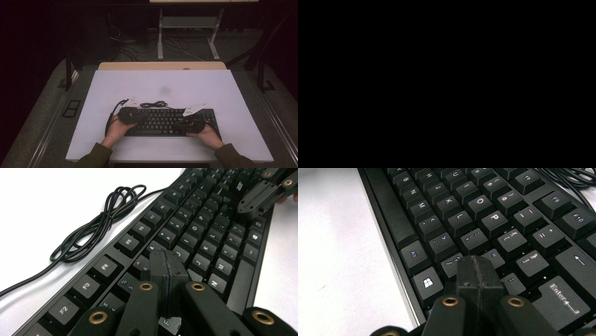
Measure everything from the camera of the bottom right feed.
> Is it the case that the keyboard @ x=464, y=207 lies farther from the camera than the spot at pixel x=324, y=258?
no
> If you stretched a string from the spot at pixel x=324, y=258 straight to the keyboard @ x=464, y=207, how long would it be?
128 millimeters
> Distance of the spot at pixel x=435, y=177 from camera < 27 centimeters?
yes
